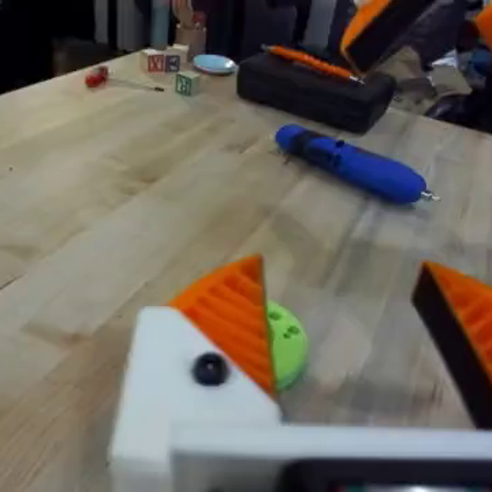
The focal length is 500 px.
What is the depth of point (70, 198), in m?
0.53
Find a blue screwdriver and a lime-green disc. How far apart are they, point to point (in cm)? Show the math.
Blue screwdriver: at (358, 166), depth ≈ 60.2 cm
Lime-green disc: at (286, 327), depth ≈ 37.5 cm
Offset across the image ≈ 19.9 cm
Depth offset = 60.2 - 37.5 = 22.7 cm
Straight-line distance = √(offset across the image² + depth offset²) = √(19.9² + 22.7²) = 30.2 cm
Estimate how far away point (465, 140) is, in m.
0.82
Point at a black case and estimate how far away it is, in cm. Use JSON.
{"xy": [343, 103], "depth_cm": 75.4}
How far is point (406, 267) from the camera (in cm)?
50.1
